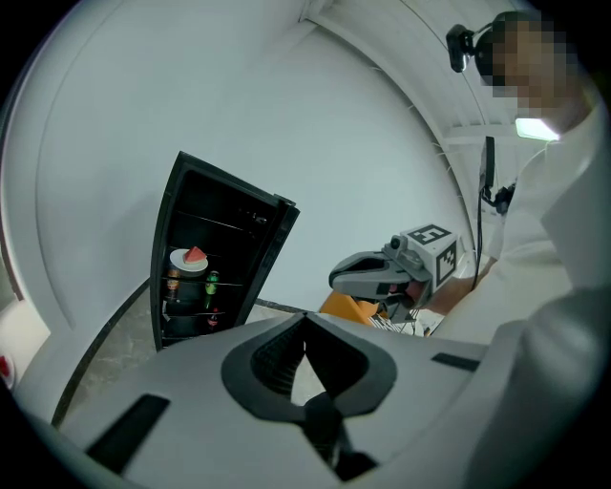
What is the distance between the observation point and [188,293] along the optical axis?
587 mm

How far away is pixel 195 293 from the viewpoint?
61.1cm

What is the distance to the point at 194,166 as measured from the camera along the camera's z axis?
0.930ft

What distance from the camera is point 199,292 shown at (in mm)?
623

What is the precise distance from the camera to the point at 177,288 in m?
0.536

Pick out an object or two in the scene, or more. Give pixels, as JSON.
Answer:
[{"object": "plate", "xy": [179, 260]}]
